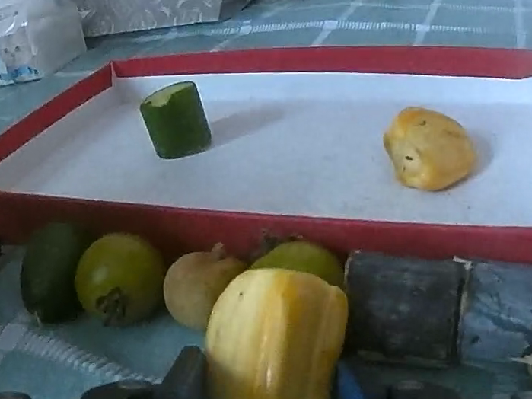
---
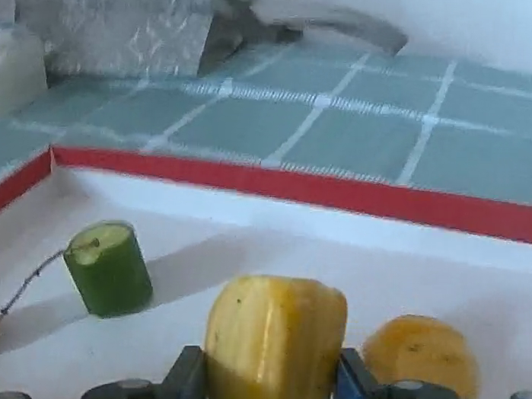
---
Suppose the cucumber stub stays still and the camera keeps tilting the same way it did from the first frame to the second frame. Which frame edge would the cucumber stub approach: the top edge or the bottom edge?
the bottom edge

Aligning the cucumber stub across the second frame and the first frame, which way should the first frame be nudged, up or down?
down

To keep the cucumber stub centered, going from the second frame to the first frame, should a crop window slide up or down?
up

